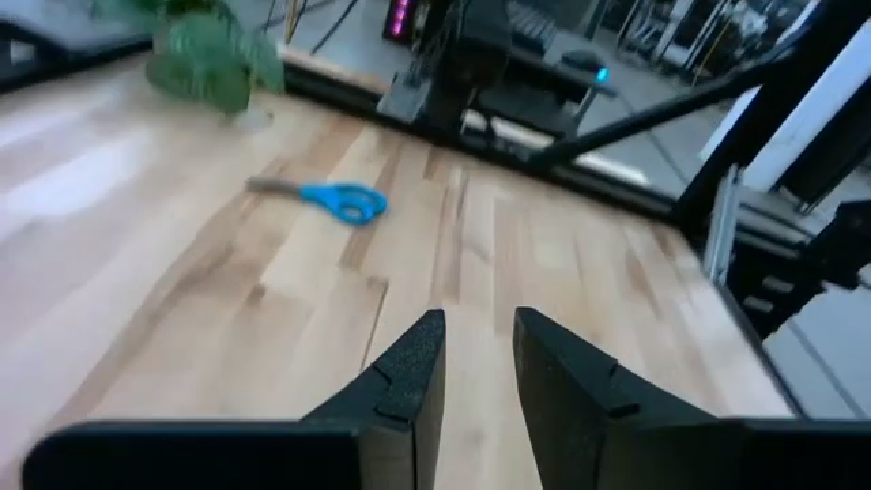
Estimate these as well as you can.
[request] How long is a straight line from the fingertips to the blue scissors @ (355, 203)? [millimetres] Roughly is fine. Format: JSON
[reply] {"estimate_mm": 314}
